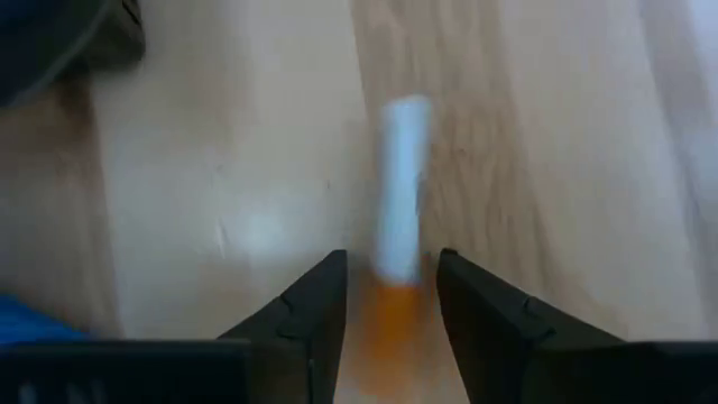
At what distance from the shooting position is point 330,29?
0.379 ft

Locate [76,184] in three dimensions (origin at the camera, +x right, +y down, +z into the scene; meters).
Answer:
(-0.091, -0.007, 0.115)

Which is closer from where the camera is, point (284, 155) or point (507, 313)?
point (507, 313)

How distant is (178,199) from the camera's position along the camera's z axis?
0.114 meters

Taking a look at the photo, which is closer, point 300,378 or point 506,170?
point 300,378

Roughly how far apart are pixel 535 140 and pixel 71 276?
0.152 meters

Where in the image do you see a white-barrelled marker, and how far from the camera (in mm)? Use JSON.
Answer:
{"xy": [401, 184], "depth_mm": 112}

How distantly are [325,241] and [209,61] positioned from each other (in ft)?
0.226

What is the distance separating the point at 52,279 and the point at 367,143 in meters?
0.108

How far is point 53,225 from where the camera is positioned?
11.4 cm

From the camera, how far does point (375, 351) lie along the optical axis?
0.111 metres

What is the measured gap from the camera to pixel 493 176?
11.2 centimetres

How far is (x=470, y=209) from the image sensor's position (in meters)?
0.112

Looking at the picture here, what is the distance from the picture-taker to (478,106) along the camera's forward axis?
0.113 m

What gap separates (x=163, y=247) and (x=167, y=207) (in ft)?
0.042

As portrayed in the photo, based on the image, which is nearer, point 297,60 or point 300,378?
point 300,378

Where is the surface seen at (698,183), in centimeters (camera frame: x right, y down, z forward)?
(10.4, -0.7, 11.1)

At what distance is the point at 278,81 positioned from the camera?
0.378ft
